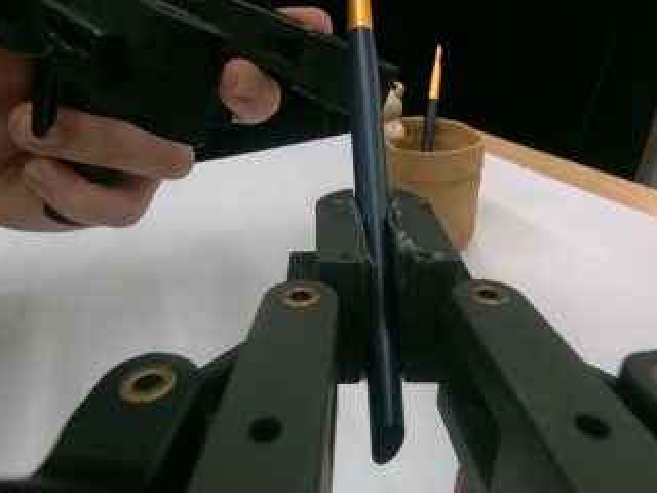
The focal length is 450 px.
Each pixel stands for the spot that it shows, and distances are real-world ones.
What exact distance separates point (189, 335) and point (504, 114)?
1.363m

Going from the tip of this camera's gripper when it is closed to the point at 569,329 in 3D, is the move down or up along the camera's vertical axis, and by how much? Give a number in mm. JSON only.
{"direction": "down", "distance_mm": 38}

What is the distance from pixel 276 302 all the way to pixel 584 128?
4.806 feet

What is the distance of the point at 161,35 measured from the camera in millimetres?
77

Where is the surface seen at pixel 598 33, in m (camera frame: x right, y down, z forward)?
(0.725, -0.571, 1.162)

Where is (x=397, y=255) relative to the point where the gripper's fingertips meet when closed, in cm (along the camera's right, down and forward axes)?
(0.1, -0.5, -2.5)

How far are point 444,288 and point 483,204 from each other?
30.9cm

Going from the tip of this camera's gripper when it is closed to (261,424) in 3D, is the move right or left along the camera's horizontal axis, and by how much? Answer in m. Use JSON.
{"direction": "left", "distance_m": 0.020}

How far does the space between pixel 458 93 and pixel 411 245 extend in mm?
1442

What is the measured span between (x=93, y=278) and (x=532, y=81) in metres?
1.335

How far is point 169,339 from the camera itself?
0.246 meters

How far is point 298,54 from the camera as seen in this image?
0.543ft

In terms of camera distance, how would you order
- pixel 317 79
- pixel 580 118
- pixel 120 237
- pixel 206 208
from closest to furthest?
pixel 317 79
pixel 120 237
pixel 206 208
pixel 580 118

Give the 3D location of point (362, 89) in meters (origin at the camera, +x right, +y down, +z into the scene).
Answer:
(0.009, -0.042, 0.119)

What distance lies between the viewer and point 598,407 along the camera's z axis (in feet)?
0.164

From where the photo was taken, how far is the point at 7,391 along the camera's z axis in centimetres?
22.1

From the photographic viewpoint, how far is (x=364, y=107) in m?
0.117

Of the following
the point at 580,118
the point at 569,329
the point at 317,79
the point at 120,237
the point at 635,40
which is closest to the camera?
the point at 317,79

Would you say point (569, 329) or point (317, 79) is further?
point (569, 329)

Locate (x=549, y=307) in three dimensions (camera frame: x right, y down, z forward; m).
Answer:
(0.126, 0.035, 0.250)

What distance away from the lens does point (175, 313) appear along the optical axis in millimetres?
266

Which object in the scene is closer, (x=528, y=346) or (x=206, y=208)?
(x=528, y=346)

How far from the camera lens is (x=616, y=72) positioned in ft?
3.866

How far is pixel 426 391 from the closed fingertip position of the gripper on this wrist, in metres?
0.115

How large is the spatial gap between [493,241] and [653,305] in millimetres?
104

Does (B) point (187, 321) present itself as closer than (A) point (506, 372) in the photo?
No

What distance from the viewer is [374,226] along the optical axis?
3.99 inches
